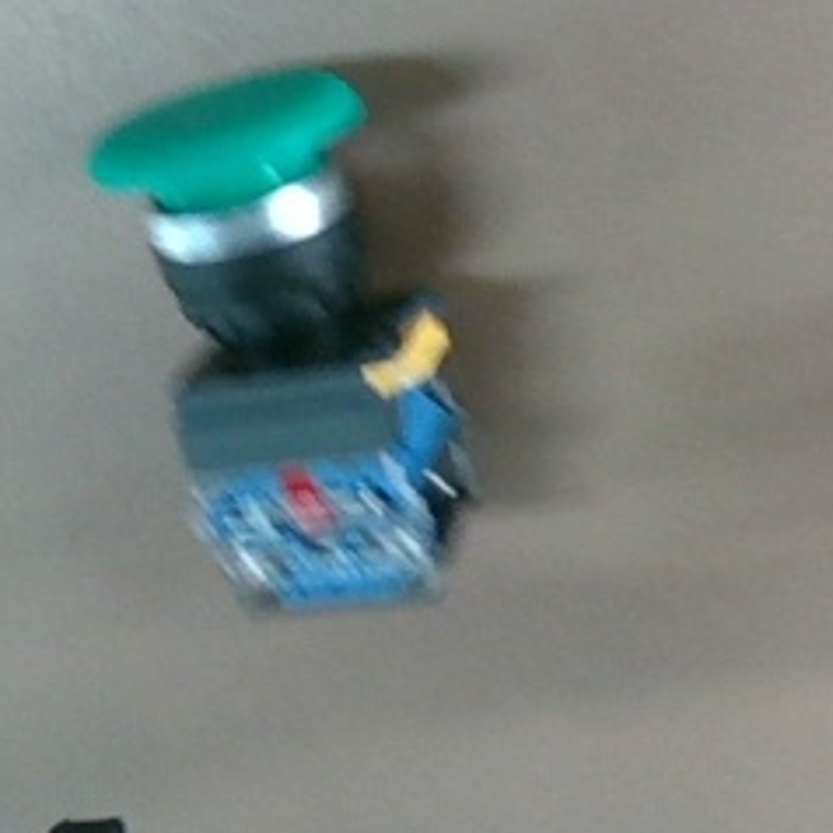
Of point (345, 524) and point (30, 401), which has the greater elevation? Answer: Point (345, 524)
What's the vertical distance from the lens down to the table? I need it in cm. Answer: Approx. 19.8 cm
